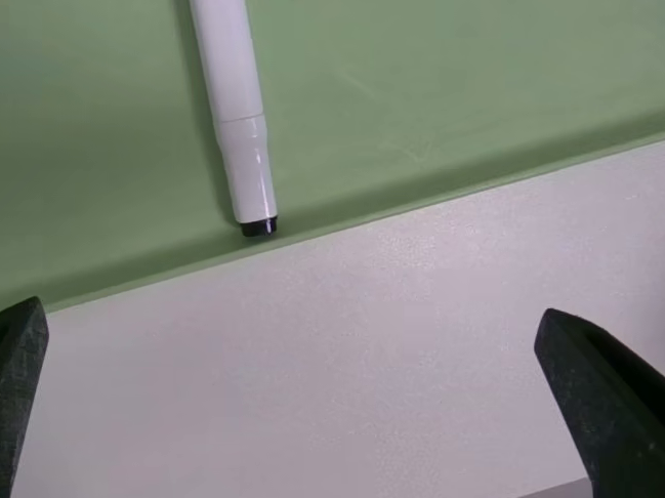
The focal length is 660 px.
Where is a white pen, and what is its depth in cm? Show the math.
Location: (234, 96)
Edge pixels: (210, 107), (261, 98)
Size in pixels = √((261 - 210)² + (107 - 98)²) = 52 px
Physical size ≈ 1.5 cm
Distance from the camera = focal length · physical size / size in pixels = 660 · 1.5 / 52 = 19.0 cm
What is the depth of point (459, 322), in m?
0.247
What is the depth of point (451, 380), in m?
0.256
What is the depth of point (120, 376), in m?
0.238
